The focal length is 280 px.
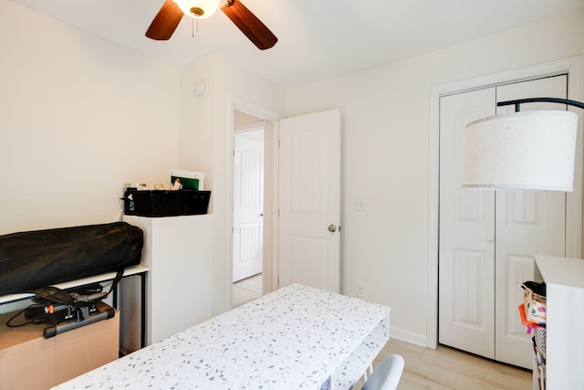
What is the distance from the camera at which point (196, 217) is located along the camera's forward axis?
2.18 meters

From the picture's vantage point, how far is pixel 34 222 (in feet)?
5.91

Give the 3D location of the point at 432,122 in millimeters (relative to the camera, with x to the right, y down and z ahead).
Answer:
(1105, -569, 2225)

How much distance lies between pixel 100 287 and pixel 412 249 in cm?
224

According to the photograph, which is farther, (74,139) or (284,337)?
(74,139)

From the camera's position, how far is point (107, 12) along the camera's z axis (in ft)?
5.90

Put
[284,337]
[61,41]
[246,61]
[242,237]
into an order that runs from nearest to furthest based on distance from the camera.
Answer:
1. [284,337]
2. [61,41]
3. [246,61]
4. [242,237]

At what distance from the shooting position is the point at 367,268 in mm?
2537

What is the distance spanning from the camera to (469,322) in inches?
84.2

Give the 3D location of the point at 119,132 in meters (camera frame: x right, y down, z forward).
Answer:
(-1.36, -0.49, 2.22)

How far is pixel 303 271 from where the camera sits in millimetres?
2770

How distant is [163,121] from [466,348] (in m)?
3.10

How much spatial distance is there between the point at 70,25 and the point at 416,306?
330cm

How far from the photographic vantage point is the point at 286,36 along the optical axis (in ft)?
6.62

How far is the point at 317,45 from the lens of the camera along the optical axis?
214 centimetres

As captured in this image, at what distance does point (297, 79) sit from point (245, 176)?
1.66 m

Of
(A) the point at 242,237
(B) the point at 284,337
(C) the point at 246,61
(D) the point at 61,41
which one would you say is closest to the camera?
(B) the point at 284,337

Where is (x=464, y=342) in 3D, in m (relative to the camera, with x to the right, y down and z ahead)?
(1.31, 1.13, 2.15)

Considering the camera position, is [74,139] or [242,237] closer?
[74,139]

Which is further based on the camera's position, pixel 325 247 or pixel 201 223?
pixel 325 247

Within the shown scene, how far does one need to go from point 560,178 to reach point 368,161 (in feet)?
5.39

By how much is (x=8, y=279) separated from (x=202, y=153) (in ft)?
4.68

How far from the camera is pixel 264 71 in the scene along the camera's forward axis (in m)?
2.62
